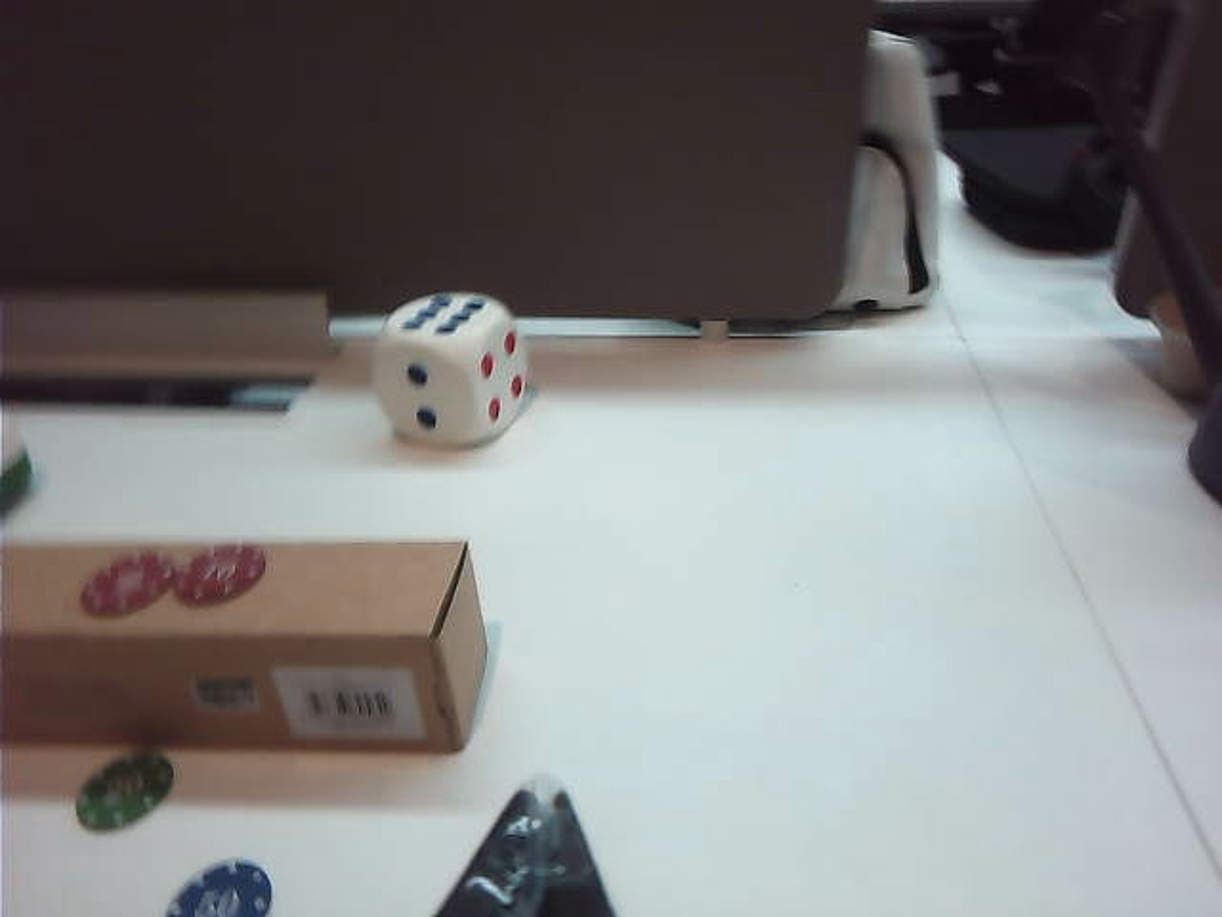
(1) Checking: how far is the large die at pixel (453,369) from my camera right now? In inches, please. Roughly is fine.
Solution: It's about 22 inches away.
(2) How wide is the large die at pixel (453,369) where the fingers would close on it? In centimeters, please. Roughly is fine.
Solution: Around 11 centimeters across.
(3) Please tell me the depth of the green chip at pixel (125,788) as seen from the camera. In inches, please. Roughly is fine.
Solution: It's 15 inches away.
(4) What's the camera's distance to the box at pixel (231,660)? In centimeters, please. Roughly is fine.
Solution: The box at pixel (231,660) sits about 37 centimeters away.
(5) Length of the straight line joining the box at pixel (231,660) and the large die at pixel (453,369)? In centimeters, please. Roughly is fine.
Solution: About 25 centimeters apart.
